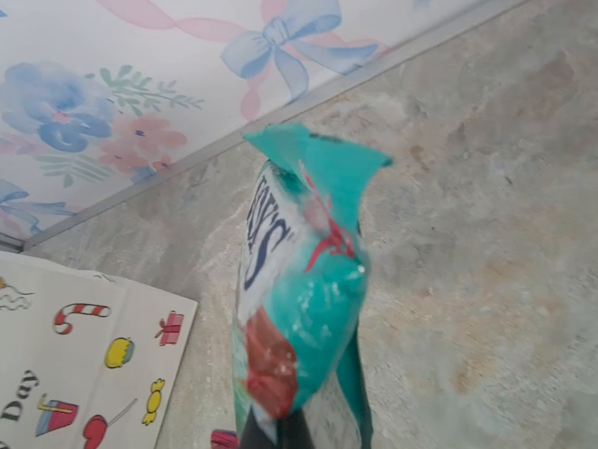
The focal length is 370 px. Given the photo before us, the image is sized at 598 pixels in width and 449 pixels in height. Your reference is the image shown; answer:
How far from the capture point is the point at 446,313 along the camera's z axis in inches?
11.50

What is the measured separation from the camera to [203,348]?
398 mm

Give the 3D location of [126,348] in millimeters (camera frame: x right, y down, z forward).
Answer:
(-153, 101, 327)

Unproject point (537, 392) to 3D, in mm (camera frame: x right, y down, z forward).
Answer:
(151, 99, 251)

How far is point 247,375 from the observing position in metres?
0.082

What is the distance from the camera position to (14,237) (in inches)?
28.30

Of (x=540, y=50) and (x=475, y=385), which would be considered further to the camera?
(x=540, y=50)

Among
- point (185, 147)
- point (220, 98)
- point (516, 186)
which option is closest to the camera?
point (516, 186)

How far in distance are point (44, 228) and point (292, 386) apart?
0.797 meters

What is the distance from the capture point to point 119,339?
319mm

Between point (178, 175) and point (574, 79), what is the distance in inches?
17.99

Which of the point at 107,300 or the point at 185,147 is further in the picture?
the point at 185,147

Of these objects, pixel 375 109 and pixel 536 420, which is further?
pixel 375 109

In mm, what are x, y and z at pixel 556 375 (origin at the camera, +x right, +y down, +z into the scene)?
(163, 88, 249)

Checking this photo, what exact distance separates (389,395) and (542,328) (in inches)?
4.51

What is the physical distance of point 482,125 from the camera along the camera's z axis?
325 millimetres

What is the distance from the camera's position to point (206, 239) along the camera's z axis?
1.482 feet

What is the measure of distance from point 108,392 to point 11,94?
1.182 ft

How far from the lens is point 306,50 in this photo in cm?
42.1

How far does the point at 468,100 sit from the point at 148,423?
416 millimetres

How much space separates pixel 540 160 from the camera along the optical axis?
11.54 inches

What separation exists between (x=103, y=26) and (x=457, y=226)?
394 millimetres

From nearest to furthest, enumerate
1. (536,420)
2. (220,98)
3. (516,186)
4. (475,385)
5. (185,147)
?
(536,420) < (475,385) < (516,186) < (220,98) < (185,147)
